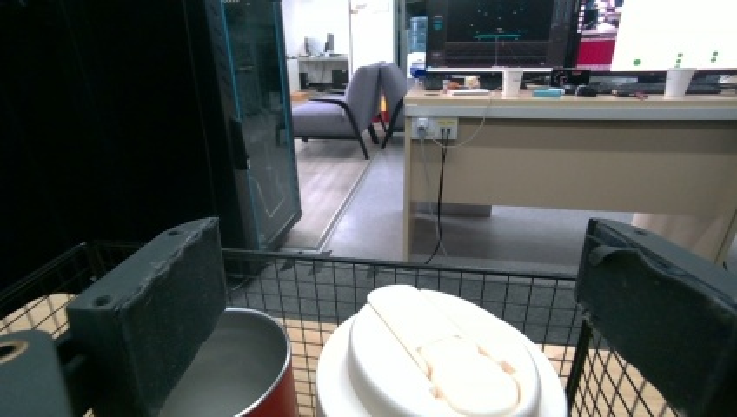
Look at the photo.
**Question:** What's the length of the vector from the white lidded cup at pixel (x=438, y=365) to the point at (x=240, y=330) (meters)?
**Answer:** 0.136m.

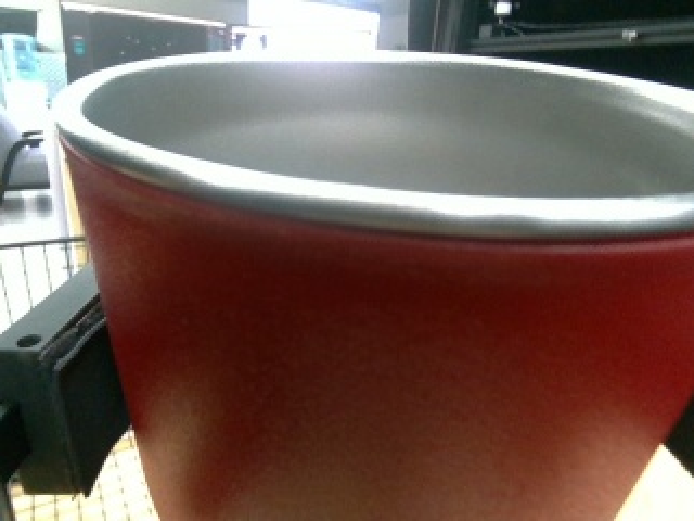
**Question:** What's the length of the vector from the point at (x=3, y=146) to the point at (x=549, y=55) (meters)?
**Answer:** 3.132m.

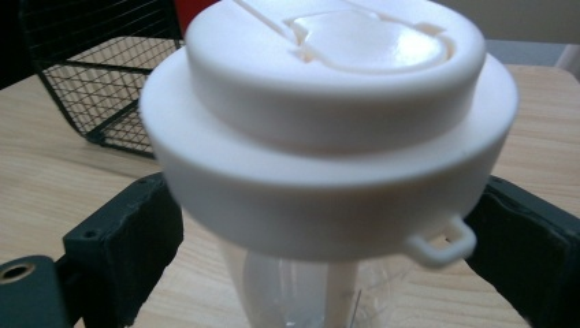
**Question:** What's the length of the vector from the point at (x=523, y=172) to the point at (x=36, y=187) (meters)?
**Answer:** 0.461m.

